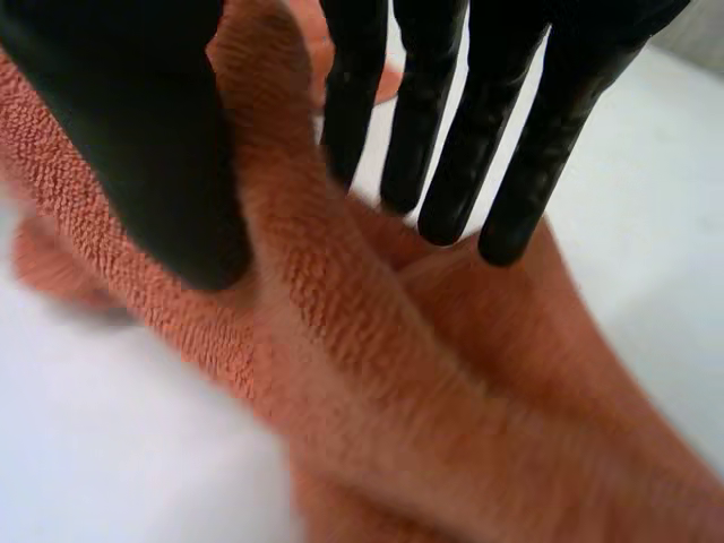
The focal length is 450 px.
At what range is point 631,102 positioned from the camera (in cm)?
48.4

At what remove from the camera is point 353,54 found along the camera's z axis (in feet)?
0.44

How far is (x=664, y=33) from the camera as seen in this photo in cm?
56.5
